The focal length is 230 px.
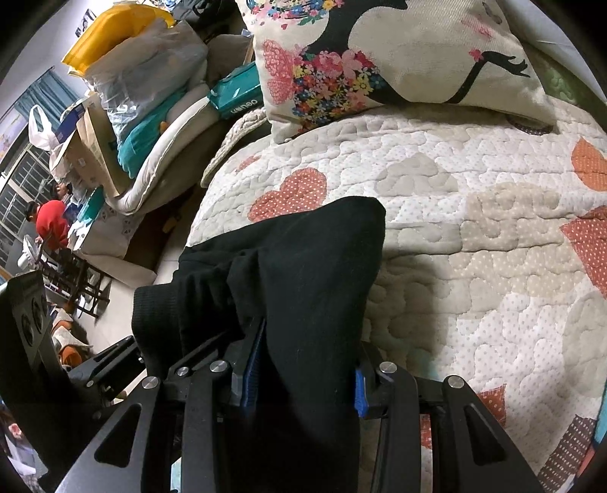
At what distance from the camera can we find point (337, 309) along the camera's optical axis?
0.093 m

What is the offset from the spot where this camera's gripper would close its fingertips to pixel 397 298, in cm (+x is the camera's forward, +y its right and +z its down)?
(2.0, 6.5, -1.1)

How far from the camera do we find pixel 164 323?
0.415 ft

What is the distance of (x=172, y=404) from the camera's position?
0.063m

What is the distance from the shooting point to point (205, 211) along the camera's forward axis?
324mm

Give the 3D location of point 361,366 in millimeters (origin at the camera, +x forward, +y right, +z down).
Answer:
(81, 24, 40)

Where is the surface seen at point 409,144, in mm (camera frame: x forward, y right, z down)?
(191, 107, -115)

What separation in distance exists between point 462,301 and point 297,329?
0.111 metres

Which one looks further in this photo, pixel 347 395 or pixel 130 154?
pixel 130 154

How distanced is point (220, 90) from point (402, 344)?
1.672ft

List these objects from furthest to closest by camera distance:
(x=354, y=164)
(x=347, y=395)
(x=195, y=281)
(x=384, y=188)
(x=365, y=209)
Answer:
(x=354, y=164)
(x=384, y=188)
(x=195, y=281)
(x=365, y=209)
(x=347, y=395)

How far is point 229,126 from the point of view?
1.271 feet

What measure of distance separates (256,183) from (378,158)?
0.150 metres

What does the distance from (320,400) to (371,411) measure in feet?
0.089

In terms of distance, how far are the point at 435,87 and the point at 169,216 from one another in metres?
1.239

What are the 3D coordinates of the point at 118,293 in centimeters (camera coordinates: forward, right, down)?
(123.6, -125.9, 22.2)

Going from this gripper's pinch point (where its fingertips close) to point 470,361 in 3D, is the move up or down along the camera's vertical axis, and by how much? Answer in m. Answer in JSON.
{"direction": "down", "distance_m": 0.026}

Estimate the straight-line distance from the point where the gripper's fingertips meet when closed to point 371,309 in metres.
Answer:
0.055

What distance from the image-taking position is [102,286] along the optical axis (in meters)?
1.417

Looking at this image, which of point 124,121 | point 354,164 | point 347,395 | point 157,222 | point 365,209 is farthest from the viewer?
point 157,222

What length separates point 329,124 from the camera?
25.1 cm

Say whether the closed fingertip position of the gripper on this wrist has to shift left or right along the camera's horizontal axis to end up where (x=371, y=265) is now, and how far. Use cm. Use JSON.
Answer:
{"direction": "right", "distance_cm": 3.1}

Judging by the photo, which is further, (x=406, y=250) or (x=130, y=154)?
(x=130, y=154)

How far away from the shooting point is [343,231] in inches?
4.08

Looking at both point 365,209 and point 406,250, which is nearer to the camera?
point 365,209

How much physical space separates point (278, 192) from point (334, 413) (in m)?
0.220

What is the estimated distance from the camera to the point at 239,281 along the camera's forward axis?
0.438 feet
